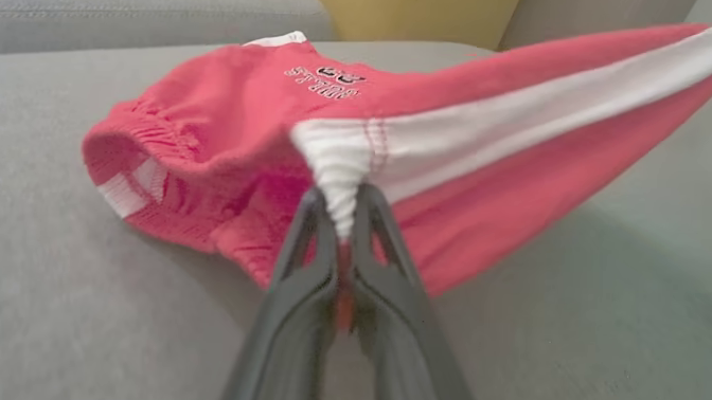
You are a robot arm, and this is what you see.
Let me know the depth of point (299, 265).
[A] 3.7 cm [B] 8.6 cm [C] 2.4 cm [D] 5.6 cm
B
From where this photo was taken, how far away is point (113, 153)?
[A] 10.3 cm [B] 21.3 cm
B
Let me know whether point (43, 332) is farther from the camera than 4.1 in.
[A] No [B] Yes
B
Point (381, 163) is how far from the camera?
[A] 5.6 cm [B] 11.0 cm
B
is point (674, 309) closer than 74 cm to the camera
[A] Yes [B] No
A
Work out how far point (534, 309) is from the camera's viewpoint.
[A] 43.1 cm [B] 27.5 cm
B
